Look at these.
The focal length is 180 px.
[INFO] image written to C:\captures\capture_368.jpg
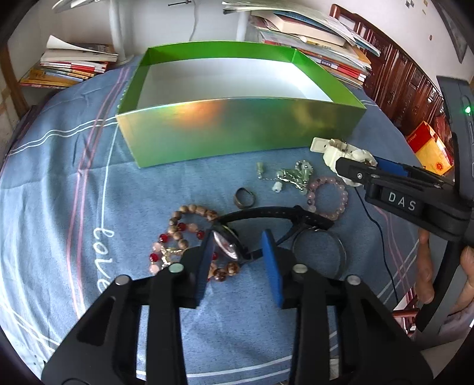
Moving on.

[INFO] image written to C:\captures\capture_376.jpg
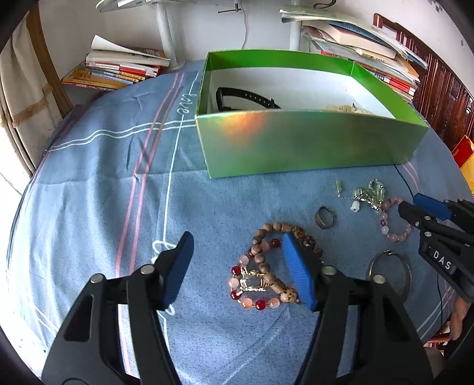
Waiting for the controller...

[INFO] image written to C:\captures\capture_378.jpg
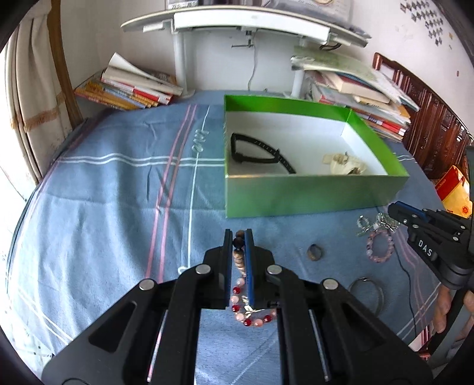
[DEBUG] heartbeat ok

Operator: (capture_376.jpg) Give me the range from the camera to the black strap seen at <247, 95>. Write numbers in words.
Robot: Nine inches.
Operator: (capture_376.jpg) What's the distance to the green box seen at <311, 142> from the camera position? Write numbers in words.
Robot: Six inches.
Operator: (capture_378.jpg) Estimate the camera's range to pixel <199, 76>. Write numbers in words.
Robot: Nineteen inches.
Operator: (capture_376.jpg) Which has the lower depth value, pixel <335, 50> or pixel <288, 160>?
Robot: Pixel <288, 160>.
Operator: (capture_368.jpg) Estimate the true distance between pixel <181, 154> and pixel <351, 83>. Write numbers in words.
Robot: Nineteen inches.
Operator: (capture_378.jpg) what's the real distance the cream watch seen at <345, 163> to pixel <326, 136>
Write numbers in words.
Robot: Five inches.
